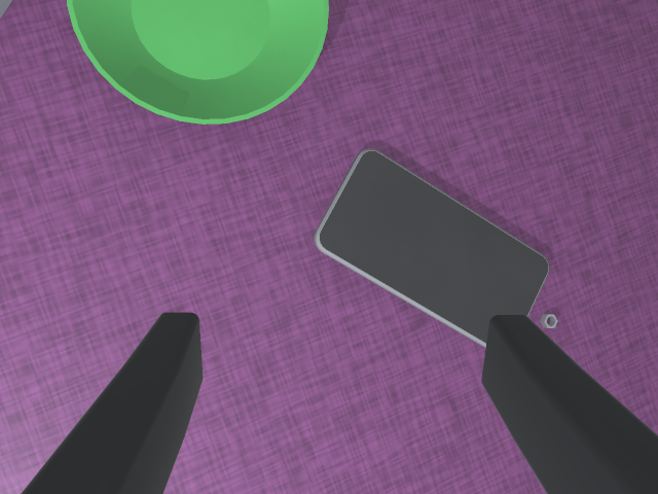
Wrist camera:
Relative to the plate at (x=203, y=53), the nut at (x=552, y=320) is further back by 0.059 metres.
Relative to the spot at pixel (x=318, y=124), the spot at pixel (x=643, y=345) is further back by 0.059 metres.
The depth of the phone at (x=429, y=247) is 0.366 metres.
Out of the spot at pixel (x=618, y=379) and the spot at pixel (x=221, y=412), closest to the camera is the spot at pixel (x=221, y=412).
